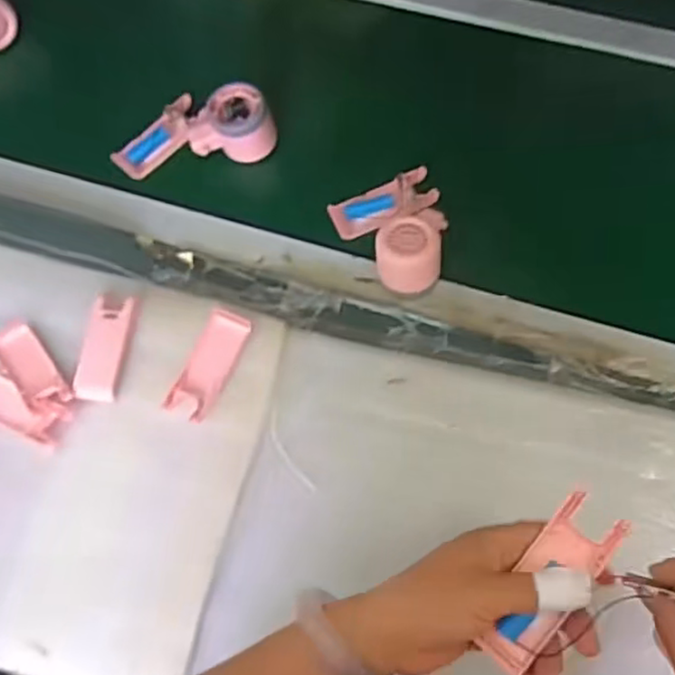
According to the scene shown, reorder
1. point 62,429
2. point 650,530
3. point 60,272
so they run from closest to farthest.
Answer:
point 650,530, point 62,429, point 60,272

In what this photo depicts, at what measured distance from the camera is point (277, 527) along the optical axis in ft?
1.909

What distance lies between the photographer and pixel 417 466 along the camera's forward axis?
1.926ft

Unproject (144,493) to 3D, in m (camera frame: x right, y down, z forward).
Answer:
(-0.164, 0.138, 0.598)

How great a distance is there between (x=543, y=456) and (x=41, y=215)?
560 millimetres

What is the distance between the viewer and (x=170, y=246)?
2.314 feet

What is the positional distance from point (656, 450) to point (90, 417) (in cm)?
50.1

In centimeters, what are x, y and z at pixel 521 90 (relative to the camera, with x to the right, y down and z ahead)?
(25.3, -33.1, 91.5)

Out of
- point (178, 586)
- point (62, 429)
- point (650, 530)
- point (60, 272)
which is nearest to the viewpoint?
point (650, 530)

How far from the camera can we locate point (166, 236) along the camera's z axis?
0.714m

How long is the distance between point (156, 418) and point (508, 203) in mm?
612

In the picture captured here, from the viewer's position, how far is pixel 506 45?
2.954 ft

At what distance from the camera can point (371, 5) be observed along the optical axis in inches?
33.49

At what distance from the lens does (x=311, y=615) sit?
1.150 ft

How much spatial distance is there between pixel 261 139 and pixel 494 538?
1.649 ft

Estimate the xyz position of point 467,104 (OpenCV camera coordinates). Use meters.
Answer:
(0.182, -0.315, 0.934)

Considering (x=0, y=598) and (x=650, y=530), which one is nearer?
(x=650, y=530)

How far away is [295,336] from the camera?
64.0 centimetres

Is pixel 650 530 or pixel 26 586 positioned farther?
pixel 26 586

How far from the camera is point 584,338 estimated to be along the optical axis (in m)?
0.583

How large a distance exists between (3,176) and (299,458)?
1.457 feet

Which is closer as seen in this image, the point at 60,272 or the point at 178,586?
the point at 178,586

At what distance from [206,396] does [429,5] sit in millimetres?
550
